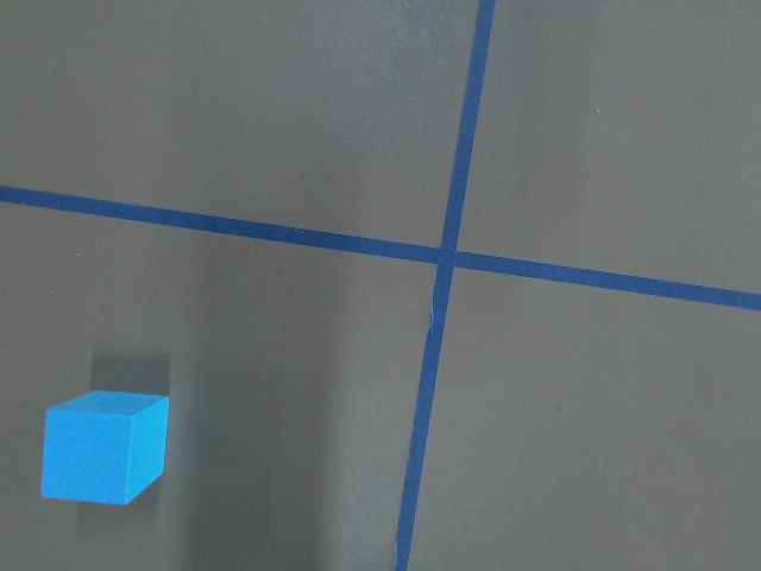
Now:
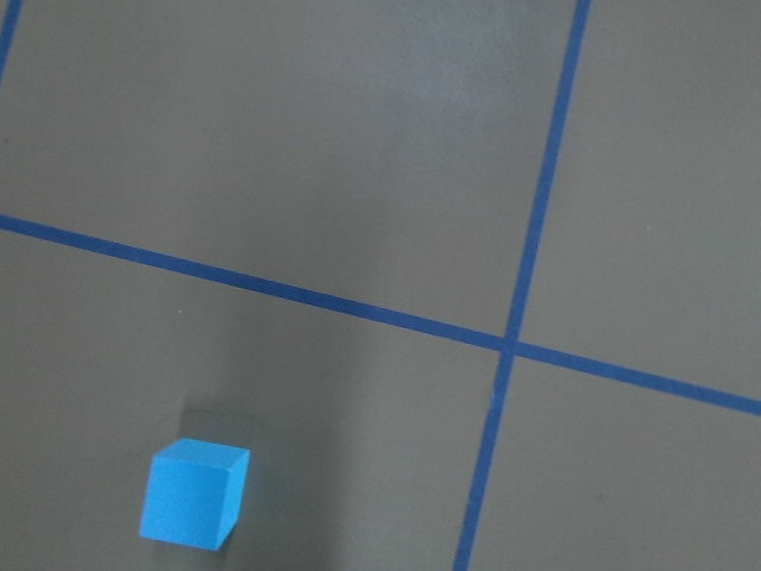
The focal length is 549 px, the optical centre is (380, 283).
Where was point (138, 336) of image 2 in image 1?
[31, 282]
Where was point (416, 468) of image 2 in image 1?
[355, 399]
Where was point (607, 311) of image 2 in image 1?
[553, 207]
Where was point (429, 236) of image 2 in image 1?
[347, 140]
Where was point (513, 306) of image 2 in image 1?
[447, 211]
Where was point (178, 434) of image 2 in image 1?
[90, 387]
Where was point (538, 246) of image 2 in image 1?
[471, 141]
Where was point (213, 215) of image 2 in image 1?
[98, 139]
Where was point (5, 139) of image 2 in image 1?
out of view
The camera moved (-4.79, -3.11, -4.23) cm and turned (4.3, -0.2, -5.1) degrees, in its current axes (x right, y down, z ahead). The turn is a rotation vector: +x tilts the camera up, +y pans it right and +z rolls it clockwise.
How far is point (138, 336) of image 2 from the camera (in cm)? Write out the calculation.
Match in image 1: (31, 282)
Lens distortion: small
Without the rotation = (31, 282) rotated by (-4.3, 0.2, 5.1) degrees = (33, 292)
Parallax in x = 33 - 138 = -105 px
Pixels from centre = 33 - 380 = -347 px
Depth = (focal length * move right - pixels from centre * move ahead) / parallax = (549 * (-4.79) - (-347) * (-4.23)) / (-105) = (-2629.71 - 1467.81) / (-105) = -4097.52 / (-105) = 39.0 cm
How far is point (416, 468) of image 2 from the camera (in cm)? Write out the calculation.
Match in image 1: (355, 399)
Lens distortion: small
Without the rotation = (355, 399) rotated by (-4.3, 0.2, 5.1) degrees = (344, 440)
Parallax in x = 344 - 416 = -72 px
Pixels from centre = 344 - 380 = -36 px
Depth = (focal length * move right - pixels from centre * move ahead) / parallax = (549 * (-4.79) - (-36) * (-4.23)) / (-72) = (-2629.71 - 152.28) / (-72) = -2781.99 / (-72) = 38.6 cm
